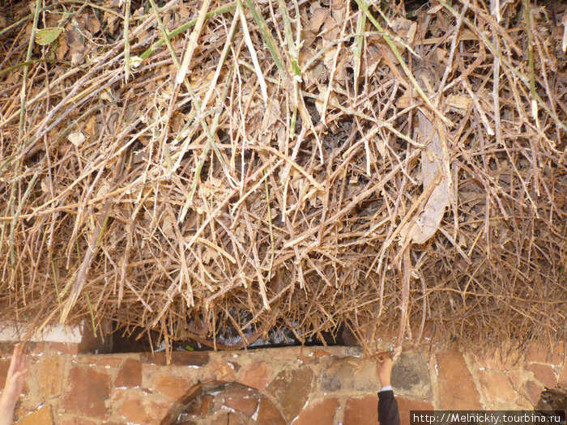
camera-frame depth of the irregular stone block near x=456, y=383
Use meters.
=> Looks like 2.867 m.
